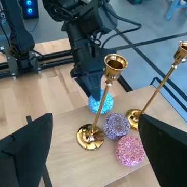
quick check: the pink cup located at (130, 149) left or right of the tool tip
Right.

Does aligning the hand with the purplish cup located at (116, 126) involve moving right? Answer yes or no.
Yes.

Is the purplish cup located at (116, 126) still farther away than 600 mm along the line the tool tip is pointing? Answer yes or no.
No.

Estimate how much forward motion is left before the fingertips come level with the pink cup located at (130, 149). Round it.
20 cm.

